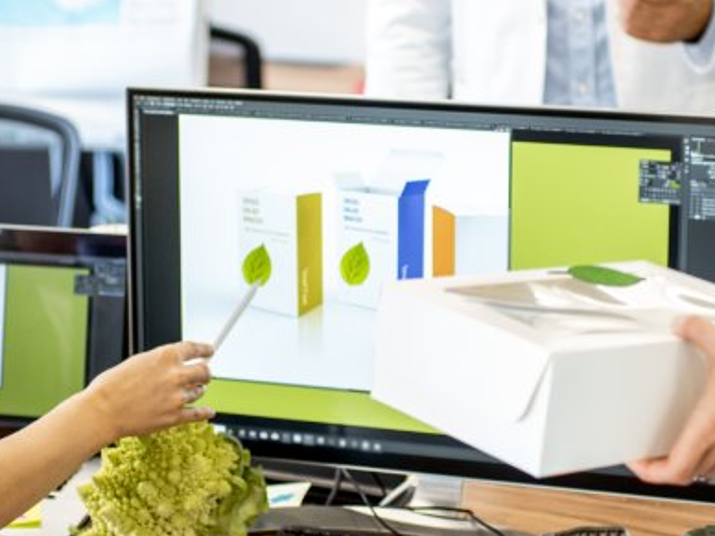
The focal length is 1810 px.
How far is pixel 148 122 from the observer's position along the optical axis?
5.83ft

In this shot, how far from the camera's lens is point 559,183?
66.2 inches

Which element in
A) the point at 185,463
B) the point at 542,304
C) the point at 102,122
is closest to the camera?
the point at 542,304

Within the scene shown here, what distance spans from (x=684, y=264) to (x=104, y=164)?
292 centimetres

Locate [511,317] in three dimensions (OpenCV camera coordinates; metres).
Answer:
(0.11, 0.04, 1.33)

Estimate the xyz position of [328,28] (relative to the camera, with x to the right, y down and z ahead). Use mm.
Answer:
(-79, -665, 5009)

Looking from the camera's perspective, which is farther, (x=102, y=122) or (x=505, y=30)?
(x=102, y=122)

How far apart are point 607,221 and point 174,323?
0.45m

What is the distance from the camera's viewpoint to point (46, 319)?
1.93 m

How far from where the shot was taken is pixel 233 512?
1676 millimetres

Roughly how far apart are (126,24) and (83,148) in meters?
0.31

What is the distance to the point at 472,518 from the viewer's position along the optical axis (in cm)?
183

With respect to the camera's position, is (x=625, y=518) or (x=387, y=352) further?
(x=625, y=518)

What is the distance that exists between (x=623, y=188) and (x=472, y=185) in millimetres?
141

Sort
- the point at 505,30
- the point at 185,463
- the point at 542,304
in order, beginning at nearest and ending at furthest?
1. the point at 542,304
2. the point at 185,463
3. the point at 505,30

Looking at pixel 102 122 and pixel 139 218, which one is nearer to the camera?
pixel 139 218

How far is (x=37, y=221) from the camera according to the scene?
3.43 meters

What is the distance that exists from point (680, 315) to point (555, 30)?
5.99ft

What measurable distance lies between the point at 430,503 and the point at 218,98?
475 millimetres

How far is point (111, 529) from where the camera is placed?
1650mm

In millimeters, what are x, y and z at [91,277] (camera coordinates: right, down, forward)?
(-282, 10, 1918)

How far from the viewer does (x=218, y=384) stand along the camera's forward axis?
181cm

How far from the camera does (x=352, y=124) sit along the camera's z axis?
1.72 meters
